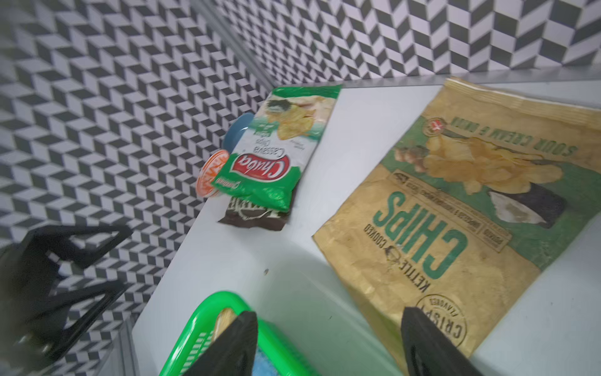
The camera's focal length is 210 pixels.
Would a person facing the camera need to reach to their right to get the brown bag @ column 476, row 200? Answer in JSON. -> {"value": "no"}
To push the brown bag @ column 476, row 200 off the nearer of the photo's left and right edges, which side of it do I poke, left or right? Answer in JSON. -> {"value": "left"}
